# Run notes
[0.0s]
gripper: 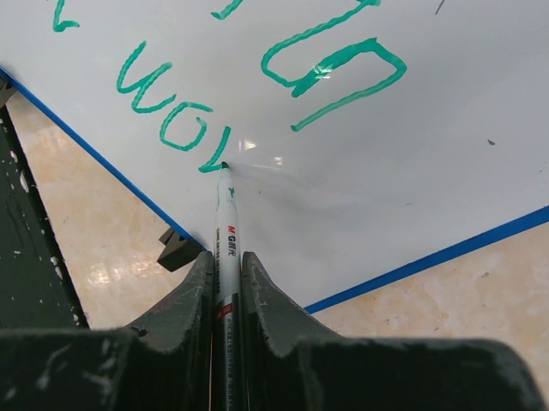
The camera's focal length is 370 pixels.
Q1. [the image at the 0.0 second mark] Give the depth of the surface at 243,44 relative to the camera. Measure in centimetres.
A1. Roughly 14.3 centimetres from the viewpoint.

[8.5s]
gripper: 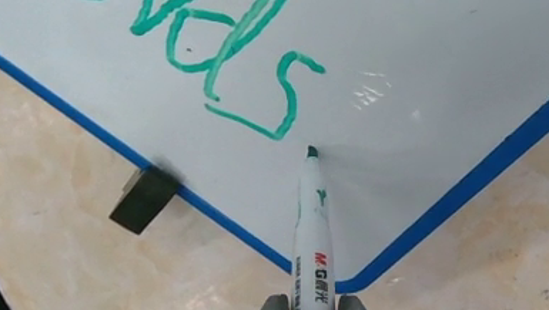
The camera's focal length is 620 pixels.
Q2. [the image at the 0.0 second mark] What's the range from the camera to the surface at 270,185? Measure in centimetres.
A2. Depth: 17.9 centimetres.

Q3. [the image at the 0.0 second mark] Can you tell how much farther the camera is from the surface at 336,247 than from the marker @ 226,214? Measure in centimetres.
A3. My estimate is 3.4 centimetres.

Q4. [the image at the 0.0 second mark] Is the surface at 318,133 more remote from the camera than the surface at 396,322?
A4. no

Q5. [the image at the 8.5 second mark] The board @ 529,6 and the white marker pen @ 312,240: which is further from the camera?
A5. That's the white marker pen.

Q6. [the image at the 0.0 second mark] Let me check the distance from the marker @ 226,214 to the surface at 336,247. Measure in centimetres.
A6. 6.3 centimetres or so.

